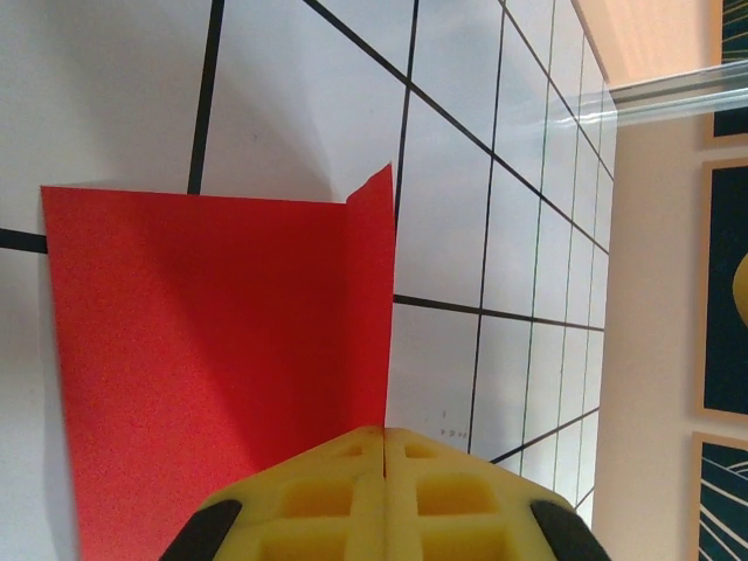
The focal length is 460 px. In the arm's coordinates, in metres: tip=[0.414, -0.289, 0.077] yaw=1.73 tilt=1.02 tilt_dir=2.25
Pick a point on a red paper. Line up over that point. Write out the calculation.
Red paper: pixel (222, 321)
Going straight down, the gripper lands at: (193, 401)
Error right in the picture ≈ 0.009 m
Error up in the picture ≈ 0.022 m
Picture right, in the arm's axes = (cos(yaw), sin(yaw)) = (cos(1.73), sin(1.73)) = (-0.159, 0.987)
Picture up, in the arm's axes = (-sin(yaw), cos(yaw)) = (-0.987, -0.159)
Move = error right × picture right + error up × picture up = 0.009 × (-0.159, 0.987) + 0.022 × (-0.987, -0.159) = (-0.023, 0.005) m
New position = tip + move = (0.414, -0.289) + (-0.023, 0.005) = (0.391, -0.284) m
Length of the move = √((-0.023)² + 0.005²) = 0.024 m
Lined up to begin with (within 0.02 m)? 0.024 ≥ 0.02, so no
